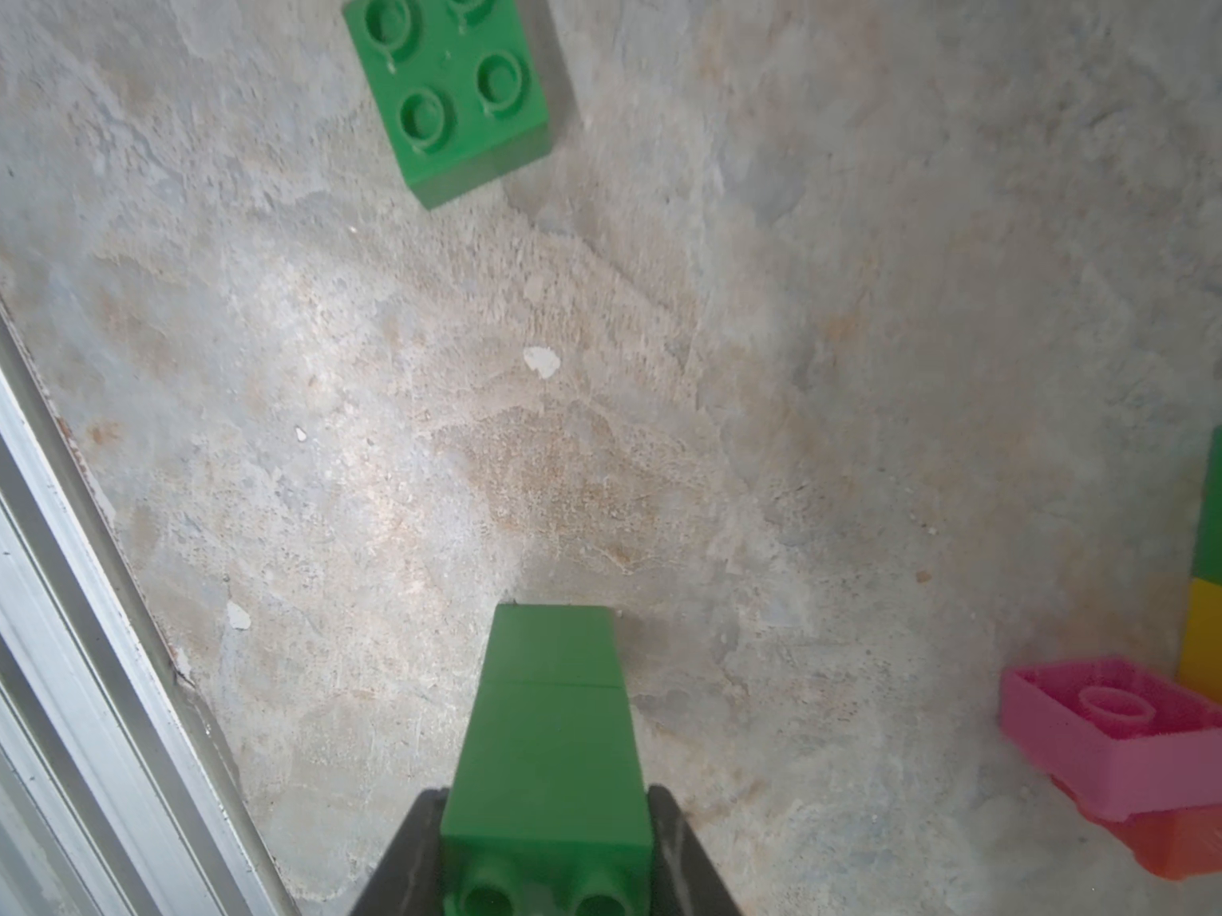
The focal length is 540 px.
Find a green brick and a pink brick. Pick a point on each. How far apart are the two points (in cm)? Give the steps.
Green brick: pixel (446, 62), depth ≈ 10.7 cm
Pink brick: pixel (1144, 747), depth ≈ 12.3 cm
Difference in the image plane ≈ 20.6 cm
Depth difference = 12.3 - 10.7 = 1.6 cm
Distance = √(difference in the image plane² + depth difference²) = √(20.6² + 1.6²) = 20.7 cm
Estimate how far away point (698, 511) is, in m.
0.15
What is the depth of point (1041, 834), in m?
0.17
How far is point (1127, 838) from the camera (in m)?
0.14
